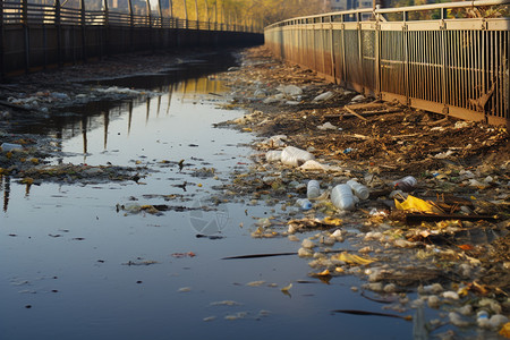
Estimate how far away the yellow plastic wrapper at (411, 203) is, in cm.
614.8
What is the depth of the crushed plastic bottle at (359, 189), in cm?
665.2
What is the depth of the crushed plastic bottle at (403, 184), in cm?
689.1
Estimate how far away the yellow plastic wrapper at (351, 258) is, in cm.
499.2
